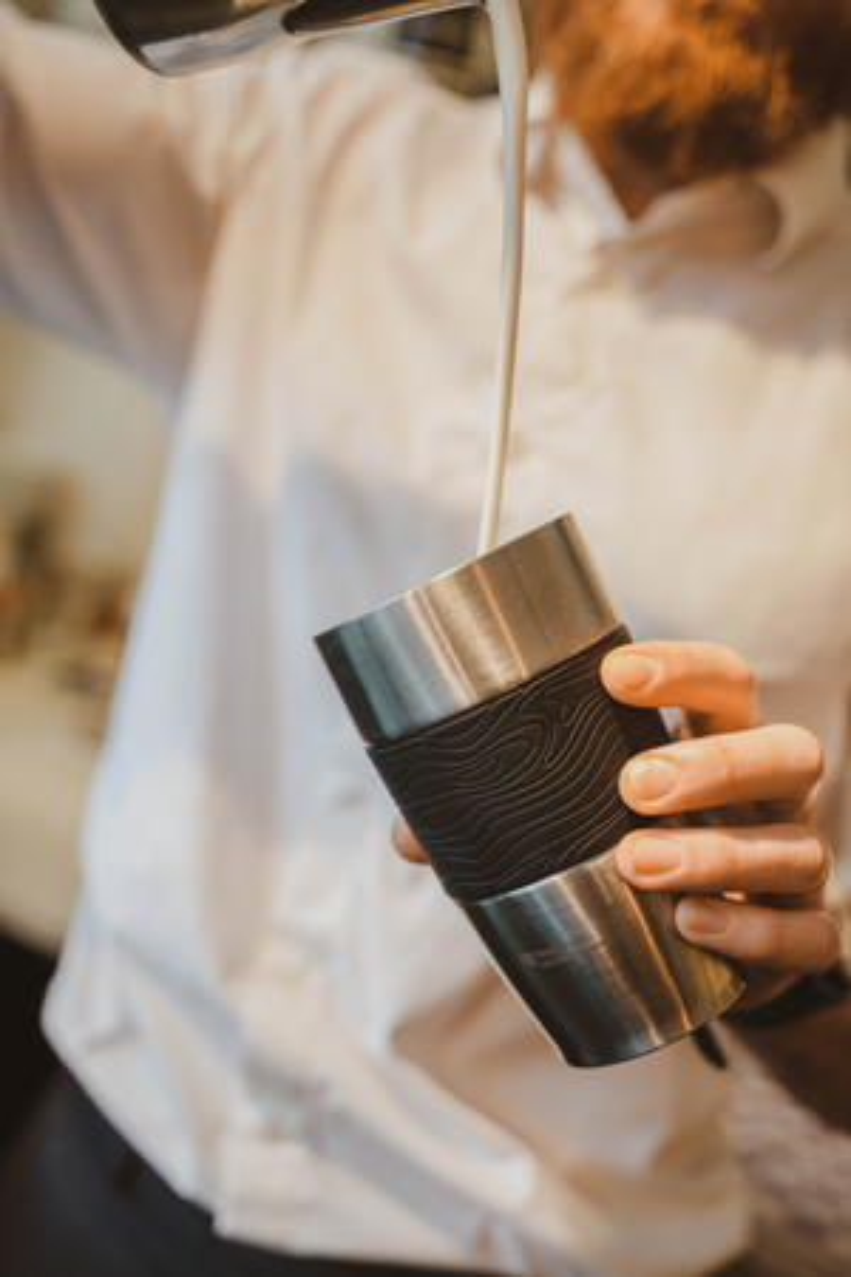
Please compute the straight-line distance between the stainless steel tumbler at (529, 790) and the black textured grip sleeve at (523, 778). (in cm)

0.3 centimetres.

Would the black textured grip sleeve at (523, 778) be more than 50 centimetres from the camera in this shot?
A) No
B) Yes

A

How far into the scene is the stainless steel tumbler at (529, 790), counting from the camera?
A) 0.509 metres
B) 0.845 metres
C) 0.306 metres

C

